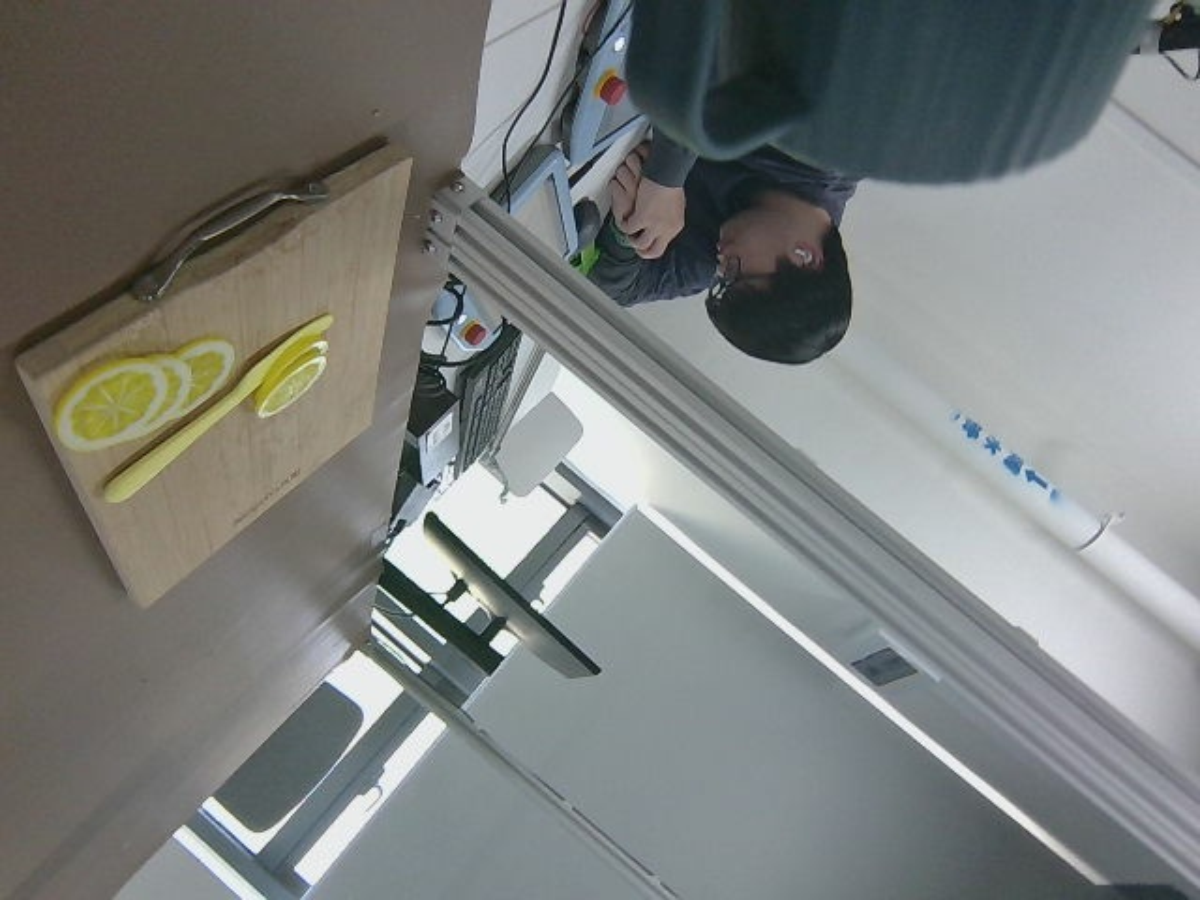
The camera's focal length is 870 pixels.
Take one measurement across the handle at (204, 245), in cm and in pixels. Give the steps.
Real span ≈ 11.5 cm
Edge pixels: (131, 289), (315, 180)
Span in the image = sqrt((315 - 131)^2 + (289 - 180)^2) = 214 px
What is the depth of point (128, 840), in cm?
120.4
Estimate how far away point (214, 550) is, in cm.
69.1
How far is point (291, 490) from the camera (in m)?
0.786
